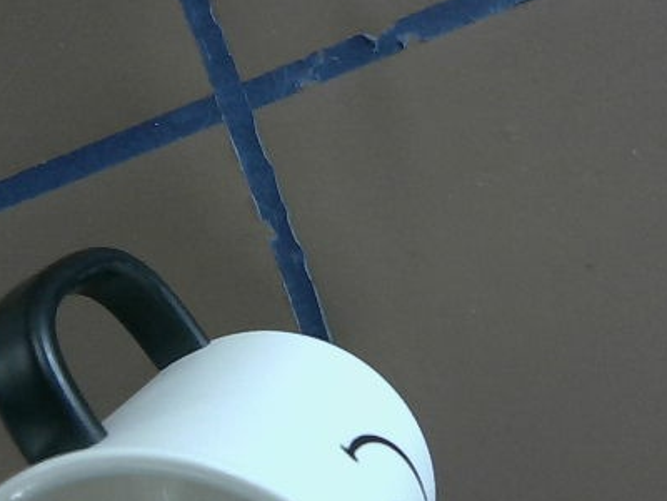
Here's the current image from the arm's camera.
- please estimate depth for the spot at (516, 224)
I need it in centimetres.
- 23.6 centimetres
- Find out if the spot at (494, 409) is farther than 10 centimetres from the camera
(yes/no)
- yes
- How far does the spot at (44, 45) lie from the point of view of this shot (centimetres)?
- 25.8 centimetres
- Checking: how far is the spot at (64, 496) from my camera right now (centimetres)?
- 15.9 centimetres
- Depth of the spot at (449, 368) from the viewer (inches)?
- 9.5 inches
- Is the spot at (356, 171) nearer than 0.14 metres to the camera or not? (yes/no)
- no
